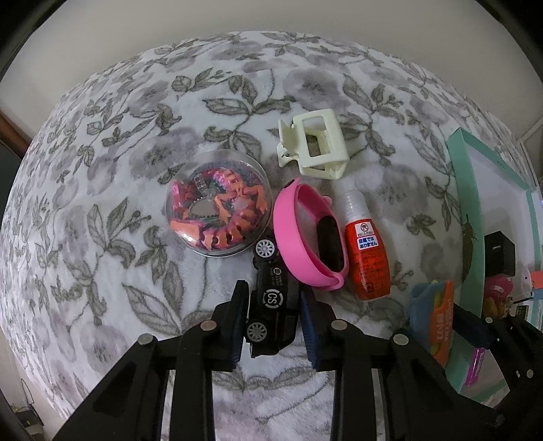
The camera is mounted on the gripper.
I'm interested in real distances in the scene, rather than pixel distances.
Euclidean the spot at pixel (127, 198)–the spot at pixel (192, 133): 0.08 meters
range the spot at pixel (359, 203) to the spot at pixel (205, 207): 0.10 meters
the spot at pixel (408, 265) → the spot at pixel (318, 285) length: 0.09 meters
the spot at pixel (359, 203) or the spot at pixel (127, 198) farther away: the spot at pixel (127, 198)
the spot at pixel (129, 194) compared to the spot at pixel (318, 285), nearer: the spot at pixel (318, 285)
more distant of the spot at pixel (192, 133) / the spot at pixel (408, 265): the spot at pixel (192, 133)
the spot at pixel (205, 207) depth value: 0.12 meters
